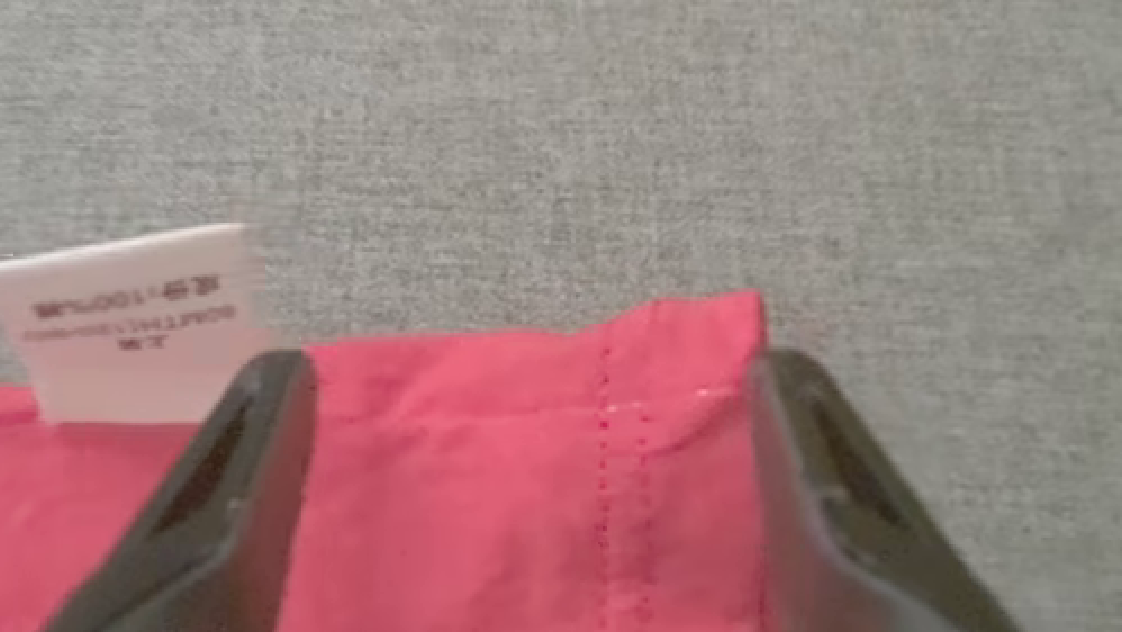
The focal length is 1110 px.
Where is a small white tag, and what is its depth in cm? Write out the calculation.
Location: (131, 329)
Edges: (18, 355), (255, 314)
Span in pixels = sqrt((255 - 18)^2 + (355 - 314)^2) = 241 px
Physical span: about 2.9 cm
Distance = focal length * physical span / span in pixels = 1110 * 2.9 / 241 = 13.4 cm
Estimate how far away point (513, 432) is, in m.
0.136
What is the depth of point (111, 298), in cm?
12.3
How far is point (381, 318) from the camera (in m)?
0.146
